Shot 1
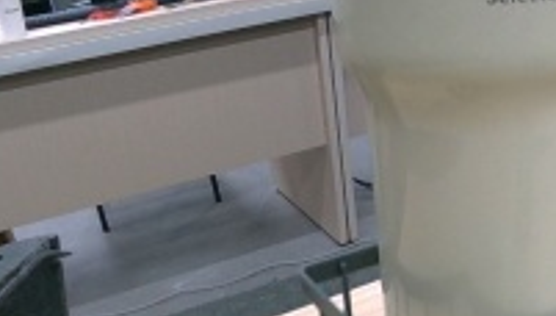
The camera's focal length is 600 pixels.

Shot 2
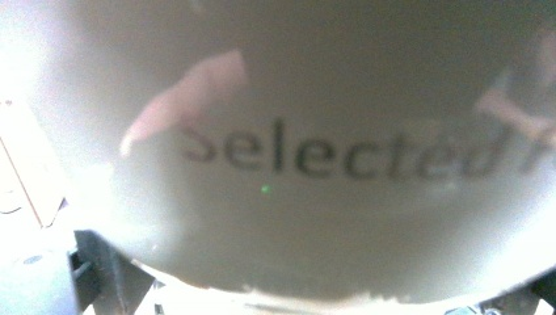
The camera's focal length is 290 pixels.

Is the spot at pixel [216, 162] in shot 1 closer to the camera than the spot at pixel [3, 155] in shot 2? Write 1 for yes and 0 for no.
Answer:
0
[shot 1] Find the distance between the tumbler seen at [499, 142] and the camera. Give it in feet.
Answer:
0.6 feet
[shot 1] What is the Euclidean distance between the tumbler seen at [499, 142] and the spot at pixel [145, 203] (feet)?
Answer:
7.4 feet
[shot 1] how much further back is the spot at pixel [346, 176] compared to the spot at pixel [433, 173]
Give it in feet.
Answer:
5.1 feet
